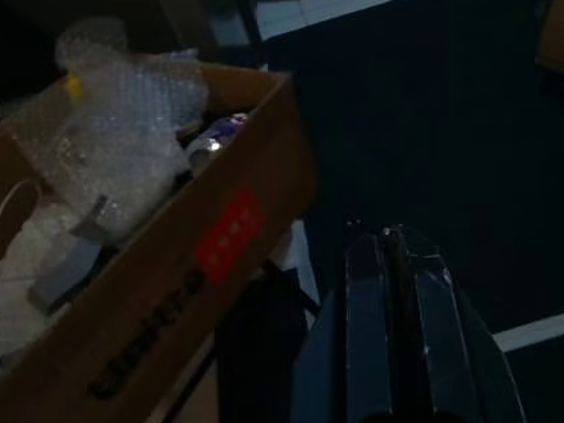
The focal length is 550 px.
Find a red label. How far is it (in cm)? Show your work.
Location: (219, 248)
Edges: (203, 271), (255, 198)
Apparent span = sqrt((255 - 203)**2 + (271 - 198)**2) = 90 px
Actual span ~ 9.2 cm
Distance from the camera = focal length * actual span / apparent span = 550 * 9.2 / 90 = 56.2 cm
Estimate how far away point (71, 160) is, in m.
0.57
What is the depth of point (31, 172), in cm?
63.3
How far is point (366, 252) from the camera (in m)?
0.09
